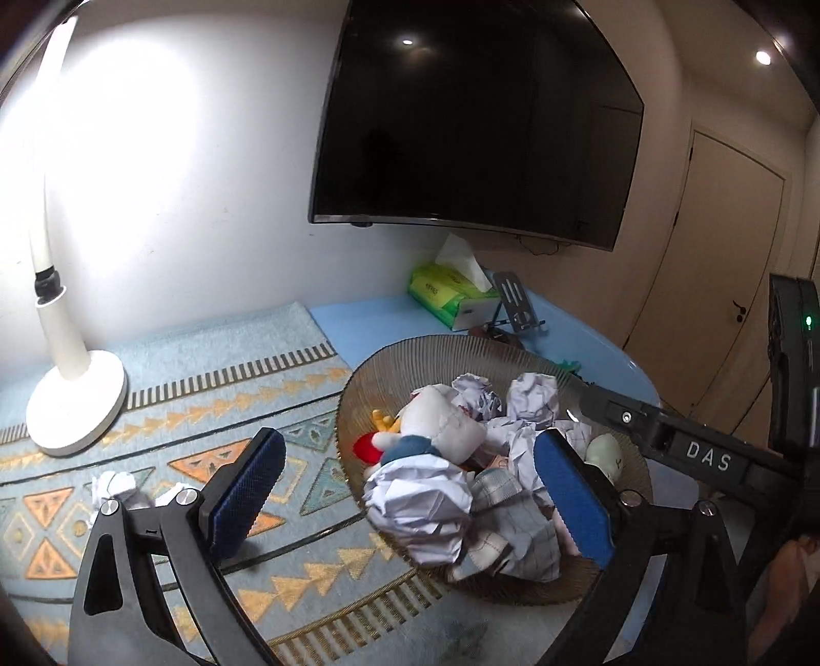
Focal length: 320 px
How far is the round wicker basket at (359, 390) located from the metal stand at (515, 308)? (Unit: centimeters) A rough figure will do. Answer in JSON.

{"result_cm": 28}

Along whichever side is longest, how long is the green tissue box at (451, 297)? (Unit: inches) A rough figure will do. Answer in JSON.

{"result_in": 6}

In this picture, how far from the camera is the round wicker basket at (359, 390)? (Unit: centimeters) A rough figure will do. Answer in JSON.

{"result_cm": 23}

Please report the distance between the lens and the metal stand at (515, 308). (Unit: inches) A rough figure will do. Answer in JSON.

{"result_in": 16}

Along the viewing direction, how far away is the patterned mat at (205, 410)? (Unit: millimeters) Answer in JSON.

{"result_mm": 253}

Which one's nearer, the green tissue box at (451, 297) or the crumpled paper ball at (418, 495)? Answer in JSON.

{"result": "crumpled paper ball"}

